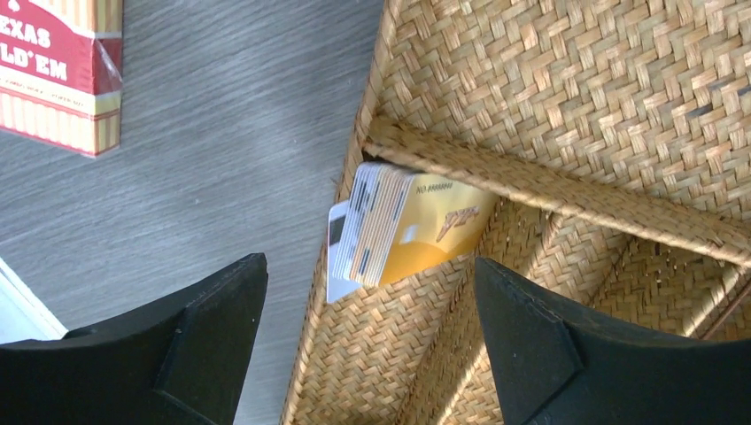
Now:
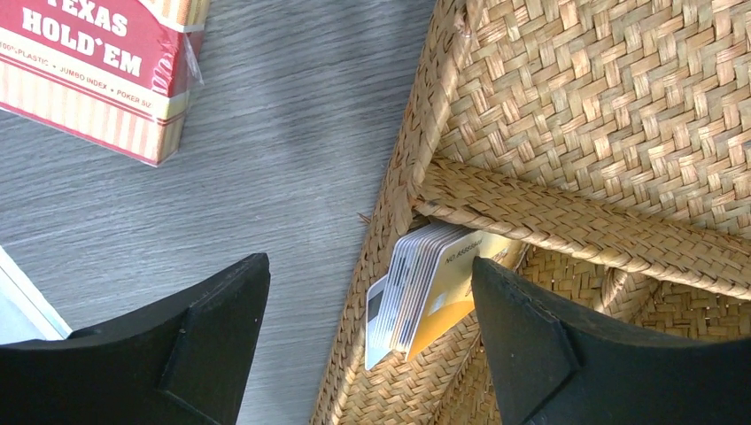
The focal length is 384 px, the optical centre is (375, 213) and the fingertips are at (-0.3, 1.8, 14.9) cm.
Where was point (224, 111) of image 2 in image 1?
[152, 106]
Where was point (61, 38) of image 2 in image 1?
[1, 54]
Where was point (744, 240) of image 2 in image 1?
[696, 206]
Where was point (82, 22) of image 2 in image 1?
[15, 39]
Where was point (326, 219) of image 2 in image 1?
[256, 196]
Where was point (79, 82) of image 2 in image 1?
[21, 90]
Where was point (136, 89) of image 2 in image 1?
[67, 91]
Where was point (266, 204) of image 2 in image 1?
[202, 187]
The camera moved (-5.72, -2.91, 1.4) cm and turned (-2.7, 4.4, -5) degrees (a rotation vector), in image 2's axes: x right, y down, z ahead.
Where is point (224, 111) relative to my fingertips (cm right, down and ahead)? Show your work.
Match in image 1: (152, 106)
Lens distortion: small
Corrected for the turn = (152, 106) rotated by (2.7, -4.4, 5) degrees = (119, 59)
Disparity in x = 119 - 224 = -105 px
Pixels from centre = 119 - 375 = -256 px
Depth = (focal length * move right - pixels from centre * move ahead) / disparity = (384 * (-5.72) - (-256) * 1.4) / (-105) = (-2196.48 - (-358.4)) / (-105) = -1838.08 / (-105) = 17.5 cm
Right of the camera = (x - centre x) * depth / focal length = (224 - 375) * 17.5 / 384 = -6.9 cm
Down from the camera = (y - centre y) * depth / focal length = (111 - 213) * 17.5 / 384 = -4.6 cm
Offset = (right, down, depth) - fingertips = (-6.9, -4.6, 17.5) - (-0.3, 1.8, 14.9) = (-6.6, -6.4, 2.6) cm
Between the fingers? no
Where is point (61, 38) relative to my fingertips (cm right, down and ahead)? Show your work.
Match in image 1: (1, 54)
Lens distortion: small
Corrected for the turn = (1, 54) rotated by (2.7, -4.4, 5) degrees = (-53, -19)
Disparity in x = -53 - 61 = -114 px
Pixels from centre = -53 - 375 = -428 px
Depth = (focal length * move right - pixels from centre * move ahead) / disparity = (384 * (-5.72) - (-428) * 1.4) / (-114) = (-2196.48 - (-599.2)) / (-114) = -1597.28 / (-114) = 14.0 cm
Right of the camera ≈ -11.6 cm
Down from the camera ≈ -6.5 cm
Offset = (right, down, depth) - fingertips = (-11.6, -6.5, 14.0) - (-0.3, 1.8, 14.9) = (-11.3, -8.3, -0.9) cm
Between the fingers? no
